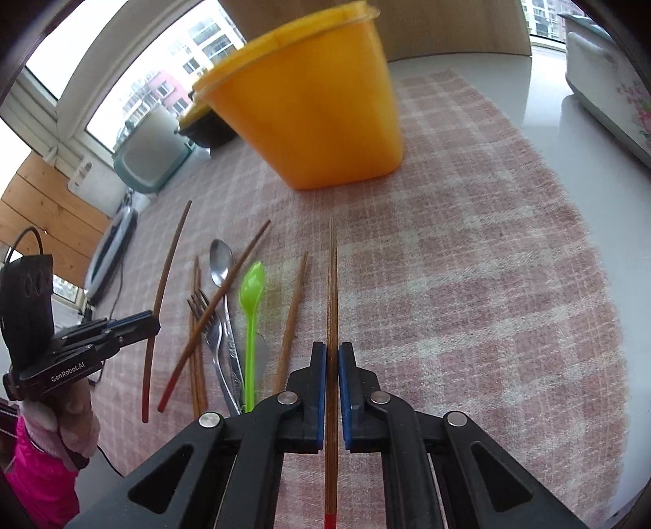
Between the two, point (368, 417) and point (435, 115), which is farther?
point (435, 115)

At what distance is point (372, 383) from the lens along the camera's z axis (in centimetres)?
9.2

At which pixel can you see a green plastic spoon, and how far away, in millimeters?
[251, 293], 177 millimeters

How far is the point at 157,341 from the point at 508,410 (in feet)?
1.093

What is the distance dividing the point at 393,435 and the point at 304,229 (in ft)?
0.581

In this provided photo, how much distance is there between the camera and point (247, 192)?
26.9cm

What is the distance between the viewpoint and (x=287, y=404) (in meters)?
0.075

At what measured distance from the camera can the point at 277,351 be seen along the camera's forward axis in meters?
0.175

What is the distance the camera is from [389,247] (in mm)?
171

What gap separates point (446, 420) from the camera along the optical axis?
0.211ft

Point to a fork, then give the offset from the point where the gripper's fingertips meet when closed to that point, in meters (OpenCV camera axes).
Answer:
(213, 333), offset (-0.102, 0.009, 0.074)

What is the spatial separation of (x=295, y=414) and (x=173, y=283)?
264 mm

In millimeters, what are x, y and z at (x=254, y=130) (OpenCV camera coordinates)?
(-54, -113, 156)

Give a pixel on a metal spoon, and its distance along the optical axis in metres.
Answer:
(221, 265), 0.224 metres

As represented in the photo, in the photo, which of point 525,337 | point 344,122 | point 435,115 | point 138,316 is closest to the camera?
point 525,337

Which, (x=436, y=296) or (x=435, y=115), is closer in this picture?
(x=436, y=296)

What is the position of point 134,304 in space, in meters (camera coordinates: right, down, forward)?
(-0.297, 0.033, 0.300)

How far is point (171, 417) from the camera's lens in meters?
0.192

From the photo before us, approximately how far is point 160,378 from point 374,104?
1.060 feet

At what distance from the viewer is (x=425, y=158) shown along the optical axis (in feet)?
0.619
